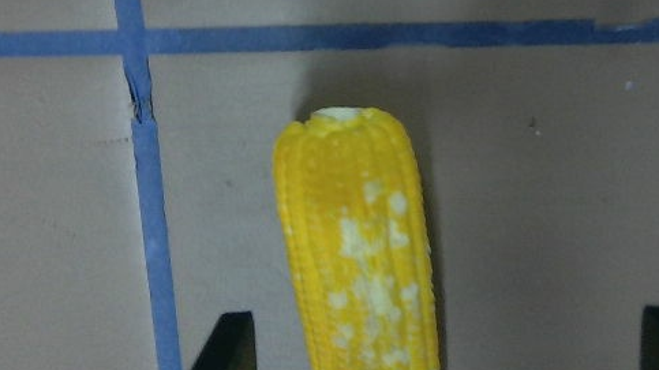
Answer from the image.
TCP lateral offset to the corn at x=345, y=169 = Left 3 centimeters.
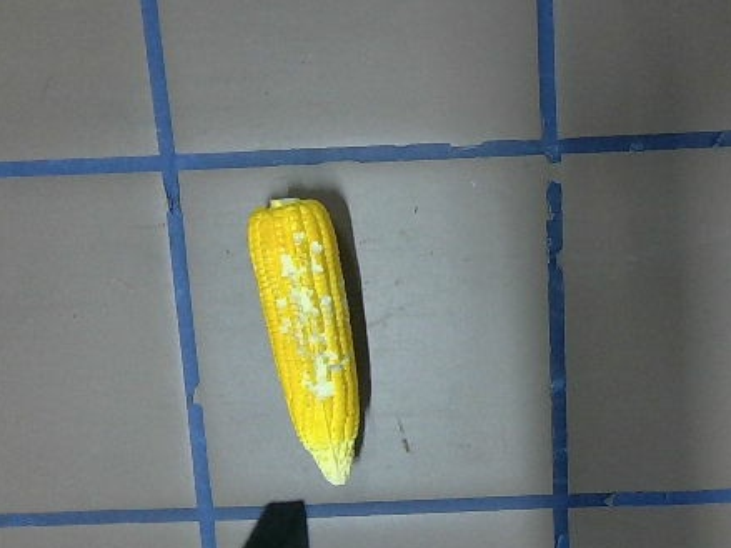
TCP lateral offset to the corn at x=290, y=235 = Left 12 centimeters.
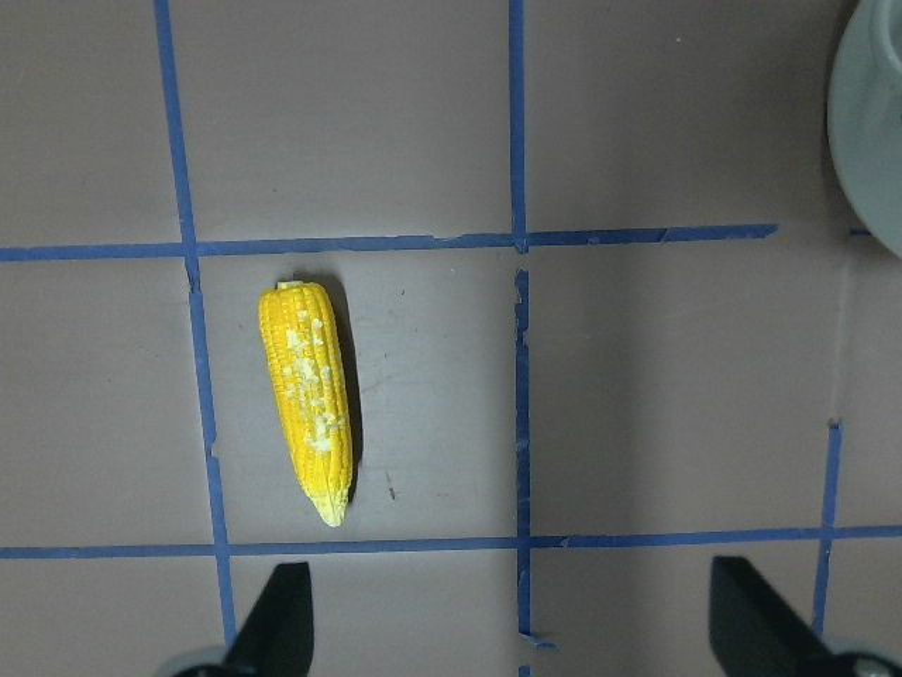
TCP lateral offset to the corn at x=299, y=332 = Left 12 centimeters.
